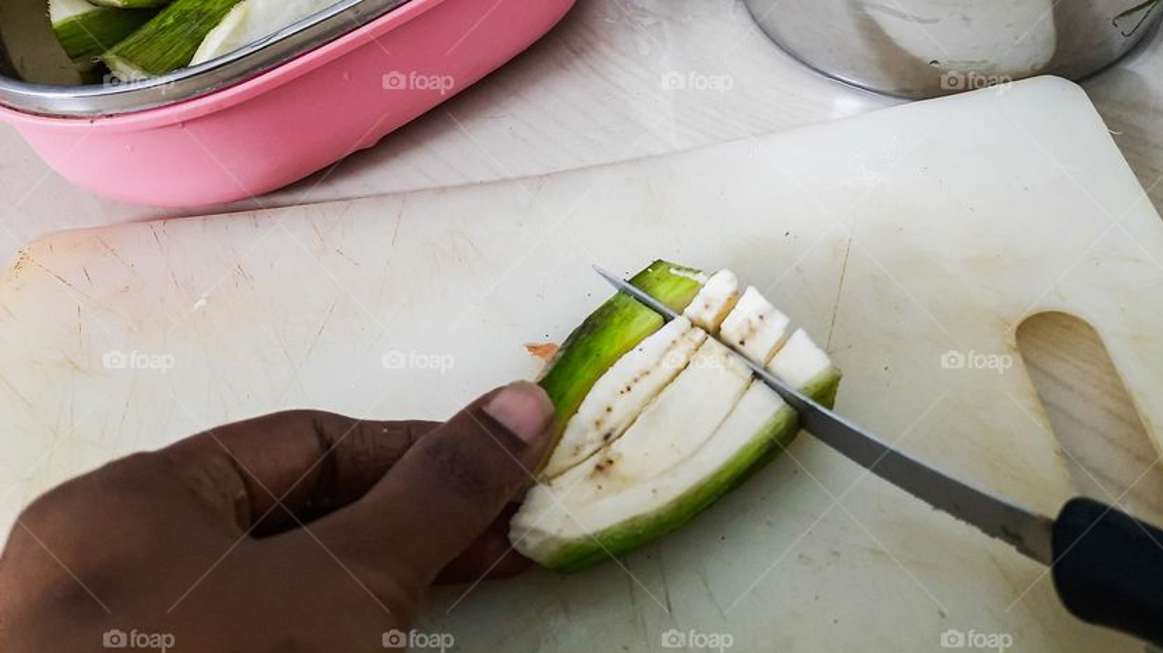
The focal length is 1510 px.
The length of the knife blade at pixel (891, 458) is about 115 millimetres.
